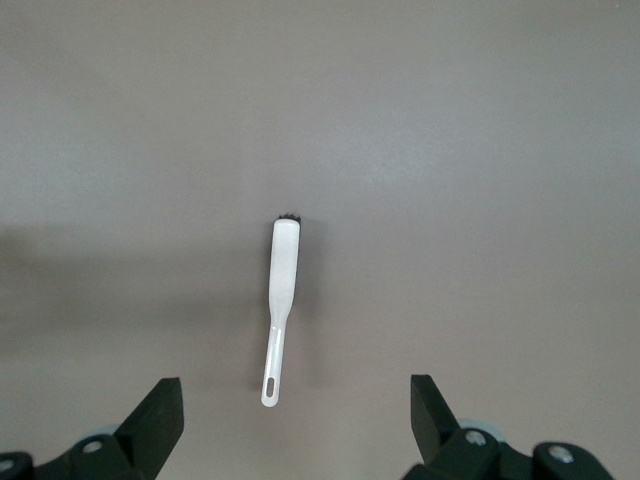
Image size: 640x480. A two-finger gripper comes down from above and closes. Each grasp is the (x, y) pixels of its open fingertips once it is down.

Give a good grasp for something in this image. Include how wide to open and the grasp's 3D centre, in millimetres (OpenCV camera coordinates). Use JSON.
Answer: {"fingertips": [[264, 304], [298, 307]], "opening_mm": 54, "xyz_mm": [-66, 103, 620]}

